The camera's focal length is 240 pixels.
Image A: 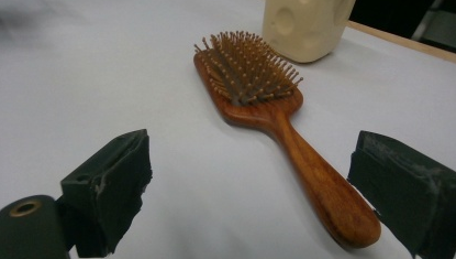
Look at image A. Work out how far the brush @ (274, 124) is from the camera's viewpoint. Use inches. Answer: About 7.6 inches.
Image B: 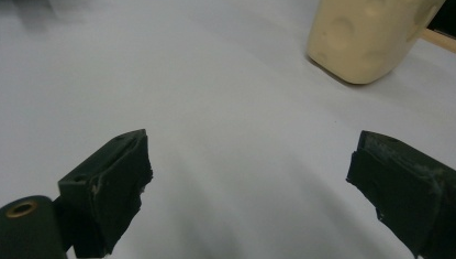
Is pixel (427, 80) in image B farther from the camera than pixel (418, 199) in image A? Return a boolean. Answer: True
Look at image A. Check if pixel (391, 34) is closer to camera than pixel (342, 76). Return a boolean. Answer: False
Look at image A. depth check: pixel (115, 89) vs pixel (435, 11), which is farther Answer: Pixel (435, 11).
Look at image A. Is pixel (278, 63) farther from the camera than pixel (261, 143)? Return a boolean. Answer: True
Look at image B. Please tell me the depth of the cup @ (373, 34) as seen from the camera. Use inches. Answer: About 7.9 inches.
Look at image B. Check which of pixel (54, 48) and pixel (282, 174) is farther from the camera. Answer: Pixel (54, 48).
